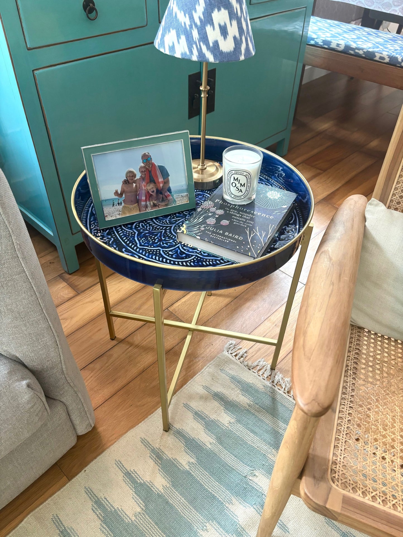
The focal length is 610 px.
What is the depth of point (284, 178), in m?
1.258
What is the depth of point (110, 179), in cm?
108.7
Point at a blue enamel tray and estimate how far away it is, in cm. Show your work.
Position in the image: (185, 261)
Opposite edges: (91, 250), (310, 216)
Span in the image = sqrt((310 - 91)**2 + (250 - 216)**2) = 222 px
Actual span ~ 39.5 cm
Distance = focal length * actual span / span in the image = 610 * 39.5 / 222 = 108.5 cm
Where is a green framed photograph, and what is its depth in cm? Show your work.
Position in the image: (140, 177)
Opposite edges: (89, 188), (190, 166)
Span in the image = sqrt((190 - 89)**2 + (188 - 166)**2) = 103 px
Actual span ~ 18.7 cm
Distance = focal length * actual span / span in the image = 610 * 18.7 / 103 = 110.7 cm
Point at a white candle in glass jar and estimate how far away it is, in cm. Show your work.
Position in the image: (241, 173)
Opposite edges: (237, 203), (244, 145)
Span in the image = sqrt((244 - 237)**2 + (203 - 145)**2) = 58 px
Actual span ~ 10.9 cm
Distance = focal length * actual span / span in the image = 610 * 10.9 / 58 = 114.6 cm
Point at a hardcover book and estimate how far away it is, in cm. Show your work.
Position in the image: (238, 224)
Opposite edges: (179, 241), (292, 208)
Span in the image = sqrt((292 - 179)**2 + (241 - 208)**2) = 118 px
Actual span ~ 21.4 cm
Distance = focal length * actual span / span in the image = 610 * 21.4 / 118 = 110.6 cm
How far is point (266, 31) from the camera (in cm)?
180.3
